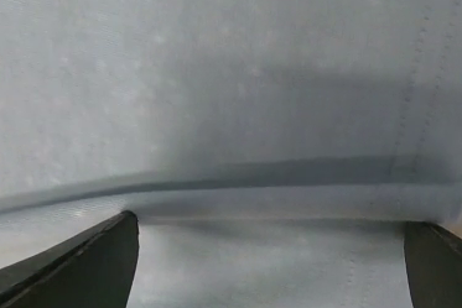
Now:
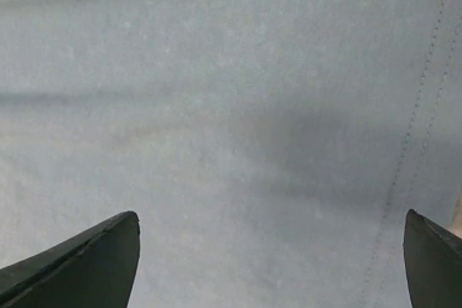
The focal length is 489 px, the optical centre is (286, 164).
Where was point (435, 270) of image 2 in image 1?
on the gripper
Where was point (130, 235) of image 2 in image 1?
on the gripper
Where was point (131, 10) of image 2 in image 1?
hidden
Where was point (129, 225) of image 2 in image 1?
on the gripper
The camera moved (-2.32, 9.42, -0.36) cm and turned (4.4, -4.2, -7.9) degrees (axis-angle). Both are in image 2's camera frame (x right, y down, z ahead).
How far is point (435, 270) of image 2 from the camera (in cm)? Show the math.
Match in image 1: it moves with the camera, so can't triangulate
Depth ~ 11.6 cm
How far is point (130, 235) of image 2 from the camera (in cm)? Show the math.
Match in image 1: it moves with the camera, so can't triangulate
Depth ~ 14.1 cm
